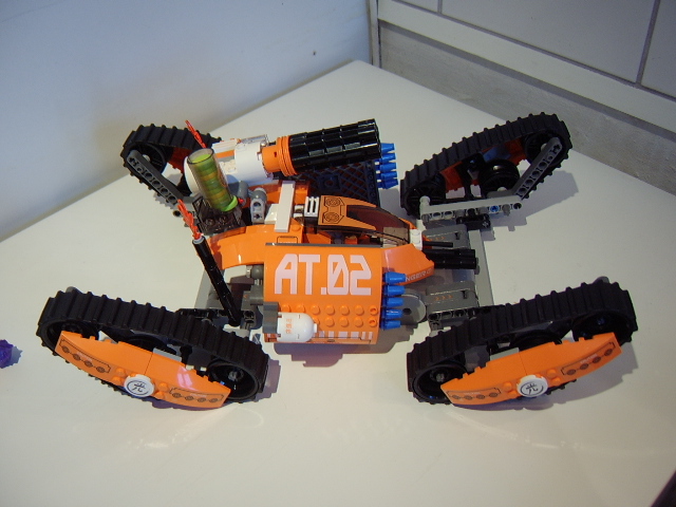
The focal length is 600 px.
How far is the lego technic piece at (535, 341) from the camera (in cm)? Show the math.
Edges: (407, 380), (637, 322)
Real span ~ 13.4 cm
Apparent span = sqrt((637 - 407)**2 + (380 - 322)**2) = 237 px
Depth = focal length * real span / apparent span = 600 * 13.4 / 237 = 33.9 cm
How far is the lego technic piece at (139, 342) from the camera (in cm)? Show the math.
Edges: (37, 324), (265, 381)
Real span ~ 13.6 cm
Apparent span = sqrt((265 - 37)**2 + (381 - 324)**2) = 235 px
Depth = focal length * real span / apparent span = 600 * 13.6 / 235 = 34.7 cm
